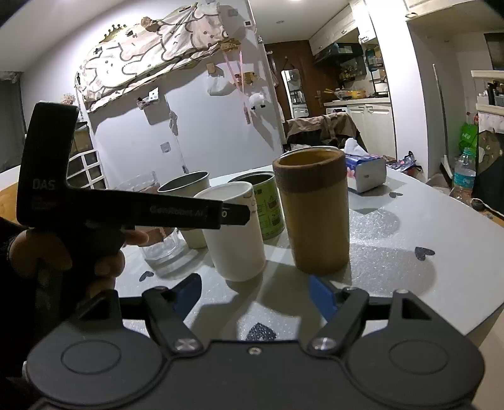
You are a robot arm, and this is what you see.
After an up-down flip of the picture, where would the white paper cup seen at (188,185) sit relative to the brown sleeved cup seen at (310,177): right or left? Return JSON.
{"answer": "left"}
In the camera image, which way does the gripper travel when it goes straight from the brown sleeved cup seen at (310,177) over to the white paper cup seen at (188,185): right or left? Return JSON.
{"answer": "left"}
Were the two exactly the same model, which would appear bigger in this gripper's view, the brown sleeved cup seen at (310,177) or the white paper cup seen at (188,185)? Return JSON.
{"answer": "the brown sleeved cup"}
